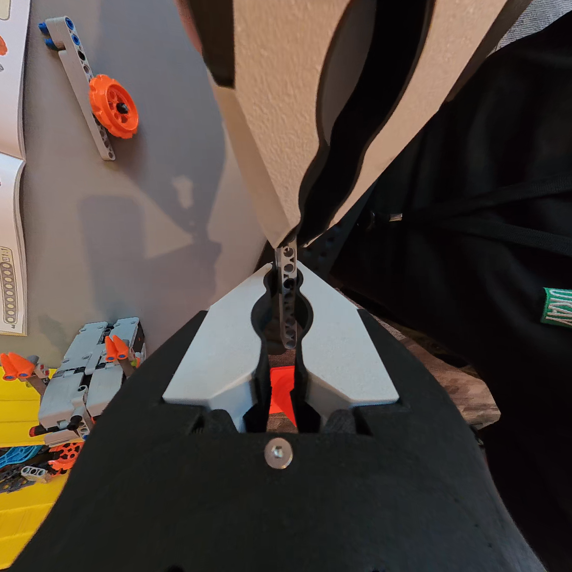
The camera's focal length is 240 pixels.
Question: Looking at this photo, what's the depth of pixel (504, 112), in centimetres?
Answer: 22.9 centimetres

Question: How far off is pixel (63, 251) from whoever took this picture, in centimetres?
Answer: 23.8 centimetres

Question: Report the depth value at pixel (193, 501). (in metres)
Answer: 0.044 metres

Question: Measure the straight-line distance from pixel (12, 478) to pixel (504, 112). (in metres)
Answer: 0.704 metres

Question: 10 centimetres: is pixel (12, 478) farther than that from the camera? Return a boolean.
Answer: true

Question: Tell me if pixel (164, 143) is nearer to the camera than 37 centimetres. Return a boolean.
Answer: true

